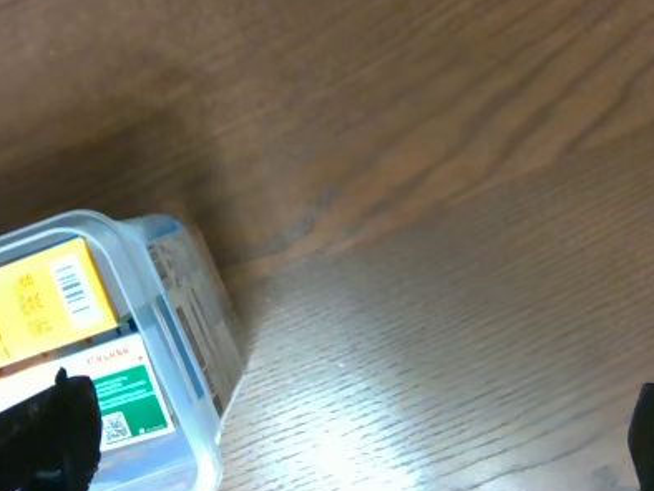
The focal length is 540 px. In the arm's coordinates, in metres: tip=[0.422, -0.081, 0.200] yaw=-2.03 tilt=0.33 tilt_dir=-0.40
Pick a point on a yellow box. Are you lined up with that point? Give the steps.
Yellow box: pixel (30, 306)
Going straight down, the gripper lands at: (373, 252)
Gap right in the image ≈ -0.140 m
Gap up in the image ≈ -0.011 m
Image right, in the arm's axes = (cos(yaw), sin(yaw)) = (cos(-2.03), sin(-2.03)) = (-0.443, -0.896)
Image up, in the arm's axes = (-sin(yaw), cos(yaw)) = (0.896, -0.443)
Move = gap right × image right + gap up × image up = -0.140 × (-0.443, -0.896) + (-0.011) × (0.896, -0.443) = (0.052, 0.130) m
New position = tip + move = (0.422, -0.081) + (0.052, 0.130) = (0.474, 0.049) m
Length of the move = √(0.052² + 0.130²) = 0.140 m
Lined up (within 0.02 m)? 0.140 ≥ 0.02, so no
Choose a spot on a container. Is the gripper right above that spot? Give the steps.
Container: pixel (156, 480)
Going straight down, the gripper lands at: (373, 252)
Gap right in the image ≈ -0.101 m
Gap up in the image ≈ -0.102 m
Image right, in the arm's axes = (cos(yaw), sin(yaw)) = (cos(-2.03), sin(-2.03)) = (-0.443, -0.896)
Image up, in the arm's axes = (-sin(yaw), cos(yaw)) = (0.896, -0.443)
Move = gap right × image right + gap up × image up = -0.101 × (-0.443, -0.896) + (-0.102) × (0.896, -0.443) = (-0.047, 0.136) m
New position = tip + move = (0.422, -0.081) + (-0.047, 0.136) = (0.375, 0.055) m
Length of the move = √((-0.047)² + 0.136²) = 0.144 m
Lined up (within 0.02 m)? 0.144 ≥ 0.02, so no
